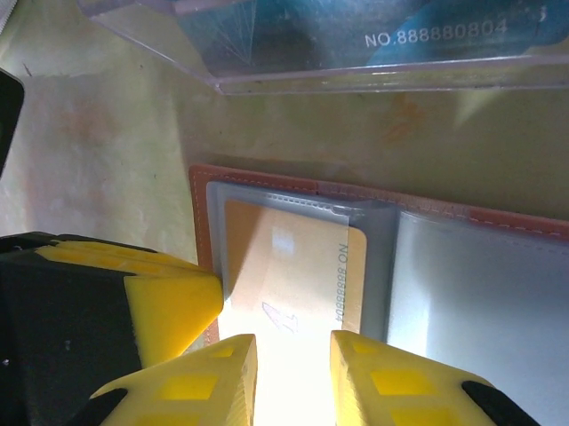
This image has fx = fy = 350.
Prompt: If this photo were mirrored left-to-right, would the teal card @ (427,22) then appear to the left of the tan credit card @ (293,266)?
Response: Yes.

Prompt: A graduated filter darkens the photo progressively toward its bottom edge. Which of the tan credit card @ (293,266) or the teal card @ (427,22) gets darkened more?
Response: The tan credit card.

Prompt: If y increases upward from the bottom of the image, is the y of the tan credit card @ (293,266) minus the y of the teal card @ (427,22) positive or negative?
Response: Negative.

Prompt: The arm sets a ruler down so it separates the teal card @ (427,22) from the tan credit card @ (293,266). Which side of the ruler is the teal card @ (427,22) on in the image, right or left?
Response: Right.

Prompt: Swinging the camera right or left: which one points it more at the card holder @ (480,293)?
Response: Right.

